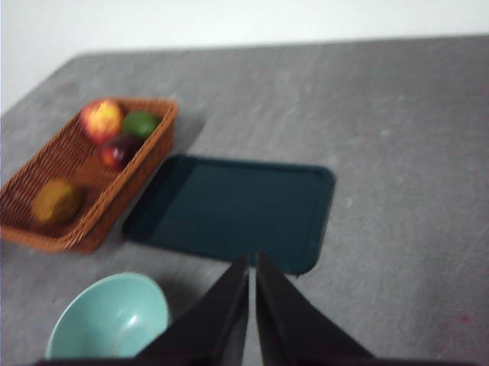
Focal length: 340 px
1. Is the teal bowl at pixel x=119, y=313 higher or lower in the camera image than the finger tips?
lower
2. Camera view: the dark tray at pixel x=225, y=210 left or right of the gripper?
left
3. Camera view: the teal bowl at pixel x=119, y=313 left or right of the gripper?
left
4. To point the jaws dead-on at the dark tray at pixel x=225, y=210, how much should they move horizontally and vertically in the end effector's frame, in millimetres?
left: 35 mm, then down: 130 mm
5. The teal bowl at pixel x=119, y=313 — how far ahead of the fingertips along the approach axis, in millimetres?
197 mm
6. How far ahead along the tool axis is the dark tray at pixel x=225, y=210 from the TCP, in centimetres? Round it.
31 cm
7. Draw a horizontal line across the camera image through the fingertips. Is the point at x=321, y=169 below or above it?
above
